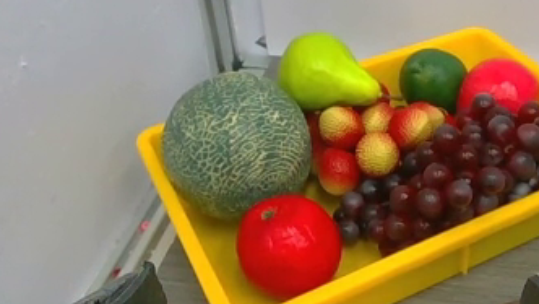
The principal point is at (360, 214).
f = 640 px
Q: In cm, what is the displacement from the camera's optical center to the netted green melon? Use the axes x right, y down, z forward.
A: -9.2, -5.1, 46.9
